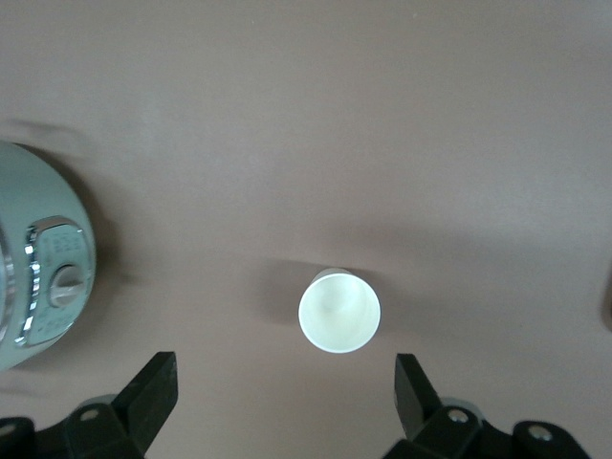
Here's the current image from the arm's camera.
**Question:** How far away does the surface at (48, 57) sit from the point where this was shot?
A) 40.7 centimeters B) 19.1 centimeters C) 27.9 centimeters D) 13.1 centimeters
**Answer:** A

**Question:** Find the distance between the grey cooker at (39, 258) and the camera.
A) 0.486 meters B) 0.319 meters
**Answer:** B

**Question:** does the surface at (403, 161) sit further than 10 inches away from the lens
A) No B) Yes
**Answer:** B

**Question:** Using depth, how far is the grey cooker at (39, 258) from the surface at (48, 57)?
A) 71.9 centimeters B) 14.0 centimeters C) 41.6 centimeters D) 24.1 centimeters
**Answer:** D

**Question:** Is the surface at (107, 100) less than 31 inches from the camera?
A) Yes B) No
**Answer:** A

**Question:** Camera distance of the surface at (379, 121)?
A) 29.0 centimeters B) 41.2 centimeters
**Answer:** B

